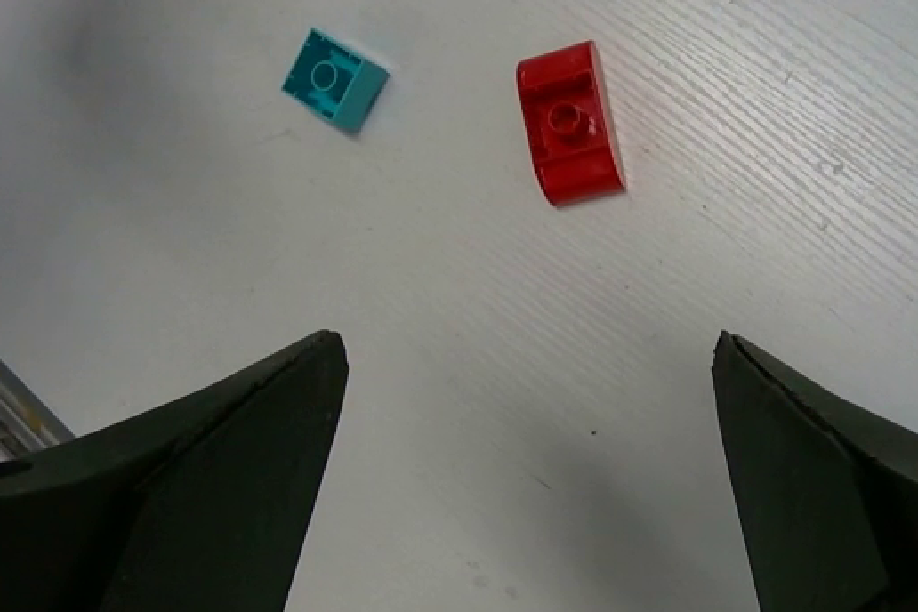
To check whether a tray fits between them, you run a ruler from the small red plastic lego brick at (570, 134) toward the teal lego at (333, 80). Which way in the picture does it point, right or left?
Options: right | left
left

If the camera were centred on the teal lego at (333, 80) and should pan to centre the small red plastic lego brick at (570, 134), which pan direction would be an error, left or right?
Options: right | left
left

